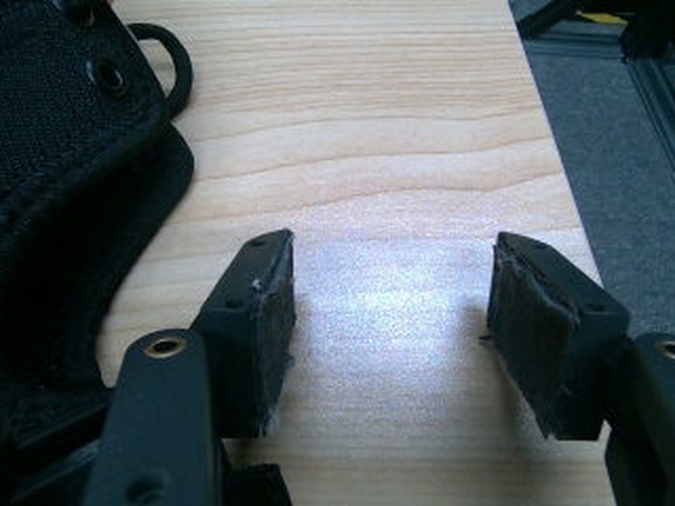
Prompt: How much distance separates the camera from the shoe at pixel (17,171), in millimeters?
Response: 102 mm

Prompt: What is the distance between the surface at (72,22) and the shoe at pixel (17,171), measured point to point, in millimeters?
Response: 43 mm

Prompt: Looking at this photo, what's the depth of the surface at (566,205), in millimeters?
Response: 129 mm

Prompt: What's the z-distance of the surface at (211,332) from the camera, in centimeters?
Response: 7.1 cm

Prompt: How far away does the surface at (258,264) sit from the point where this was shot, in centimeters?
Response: 8.4 cm

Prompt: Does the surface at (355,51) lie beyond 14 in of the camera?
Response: no

